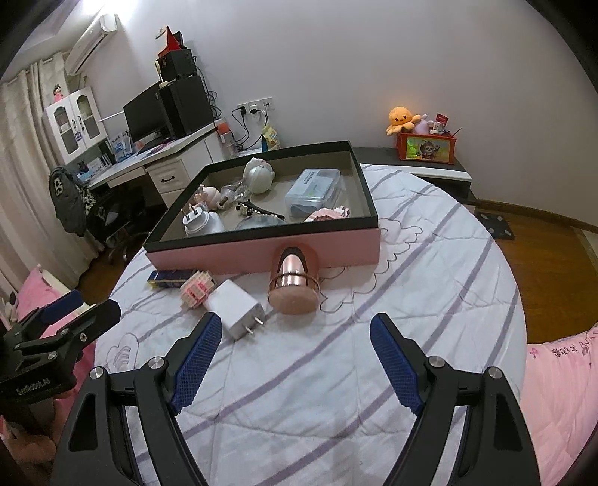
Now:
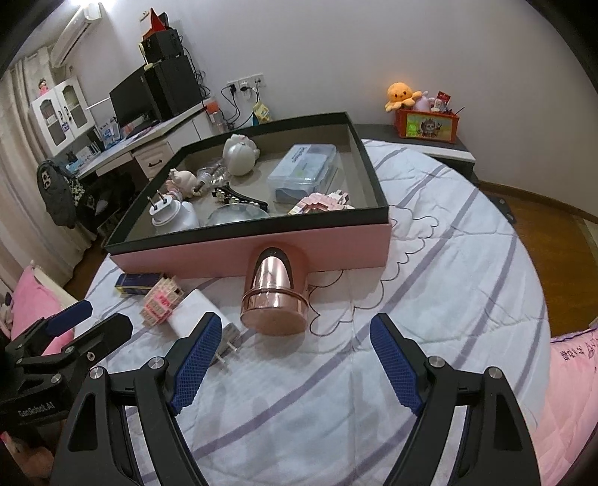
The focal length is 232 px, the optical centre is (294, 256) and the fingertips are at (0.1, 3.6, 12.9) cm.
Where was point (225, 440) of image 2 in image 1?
[250, 398]
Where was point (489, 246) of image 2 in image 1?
[465, 247]
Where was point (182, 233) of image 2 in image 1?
[215, 234]
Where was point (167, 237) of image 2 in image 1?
[202, 237]
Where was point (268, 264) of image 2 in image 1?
[288, 260]
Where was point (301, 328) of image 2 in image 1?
[313, 308]
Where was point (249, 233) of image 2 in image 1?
[272, 235]
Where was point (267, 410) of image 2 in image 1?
[285, 370]
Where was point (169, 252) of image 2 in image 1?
[203, 251]
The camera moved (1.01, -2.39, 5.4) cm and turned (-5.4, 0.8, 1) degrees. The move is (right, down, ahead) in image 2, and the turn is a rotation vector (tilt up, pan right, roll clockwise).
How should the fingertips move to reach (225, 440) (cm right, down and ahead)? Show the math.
Same point in image 1: (250, 398)
Lens distortion: too large to triangulate
Depth ≈ 11.1 cm
Right of the camera ≈ -4.5 cm
Down from the camera ≈ 12.1 cm
From the fingertips = (right, down, depth) - fingertips = (-4.5, 12.1, 11.1) - (0.1, 3.6, 12.9) = (-4.6, 8.5, -1.8) cm
Is that point where the fingertips would close? no
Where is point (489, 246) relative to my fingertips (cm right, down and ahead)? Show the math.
Same point in image 1: (465, 247)
Lens distortion: too large to triangulate
Depth ≈ 16.2 cm
Right of the camera ≈ 18.6 cm
Down from the camera ≈ -1.0 cm
From the fingertips = (right, down, depth) - fingertips = (18.6, -1.0, 16.2) - (0.1, 3.6, 12.9) = (18.5, -4.6, 3.3) cm
Is that point where the fingertips would close? no
